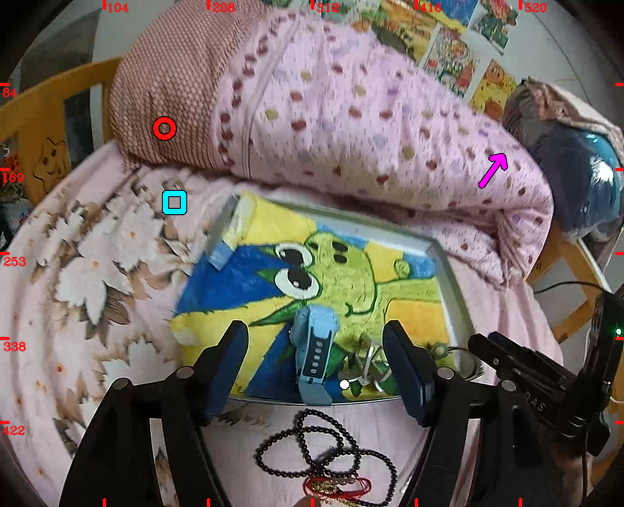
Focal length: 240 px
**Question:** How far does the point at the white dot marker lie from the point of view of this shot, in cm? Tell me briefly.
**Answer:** About 21.8 centimetres.

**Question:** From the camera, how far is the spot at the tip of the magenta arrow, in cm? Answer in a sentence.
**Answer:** It's roughly 27.2 centimetres from the lens.

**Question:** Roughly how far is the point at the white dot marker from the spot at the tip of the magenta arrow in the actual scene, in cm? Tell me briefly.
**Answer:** Estimated: 41.0 centimetres.

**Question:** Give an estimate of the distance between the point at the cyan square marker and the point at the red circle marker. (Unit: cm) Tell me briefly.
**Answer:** Straight line: 12.1 centimetres.

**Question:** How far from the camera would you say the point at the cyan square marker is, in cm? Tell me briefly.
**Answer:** About 30.9 centimetres from the camera.

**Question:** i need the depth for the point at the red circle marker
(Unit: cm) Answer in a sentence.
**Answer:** The point at the red circle marker sits about 27.2 centimetres away.

